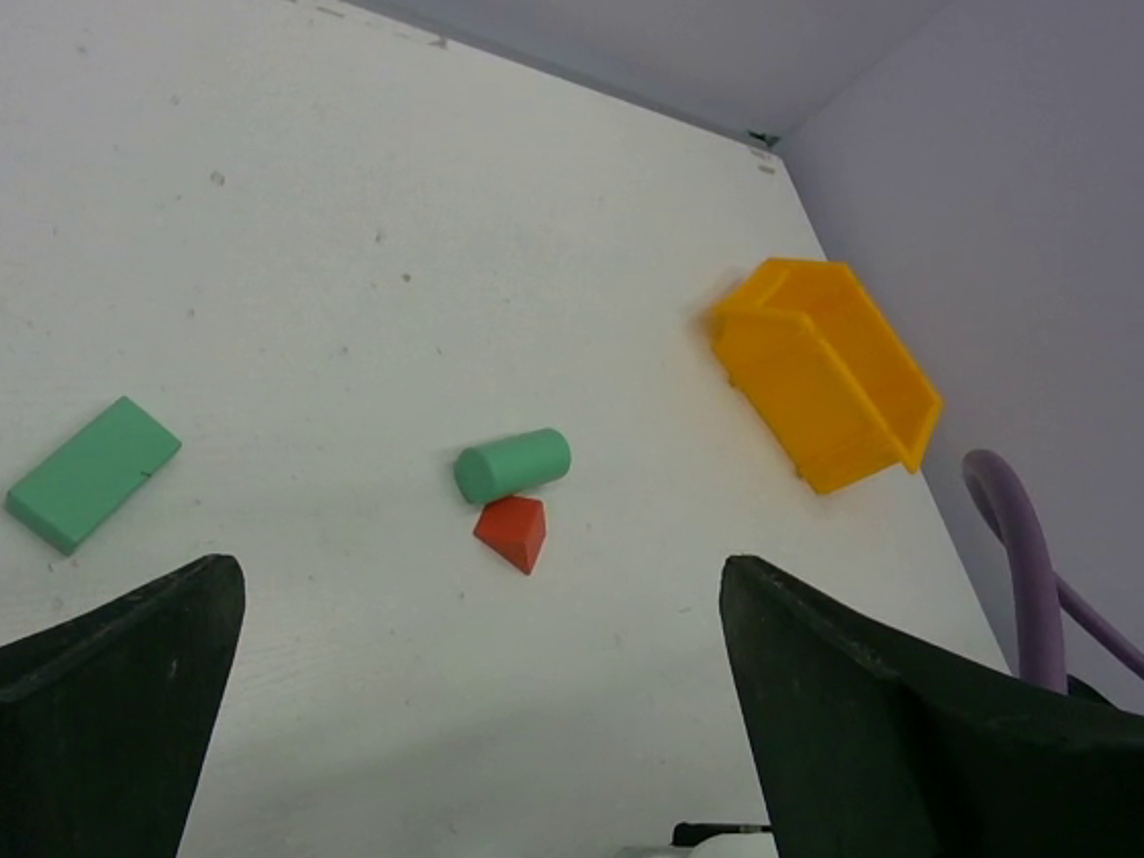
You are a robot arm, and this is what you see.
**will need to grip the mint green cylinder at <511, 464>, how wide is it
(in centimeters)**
3 cm

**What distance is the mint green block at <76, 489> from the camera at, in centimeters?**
29 cm

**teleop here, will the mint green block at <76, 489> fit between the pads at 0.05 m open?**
Yep

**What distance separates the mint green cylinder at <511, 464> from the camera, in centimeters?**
41 cm

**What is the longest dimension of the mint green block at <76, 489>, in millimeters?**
59 mm

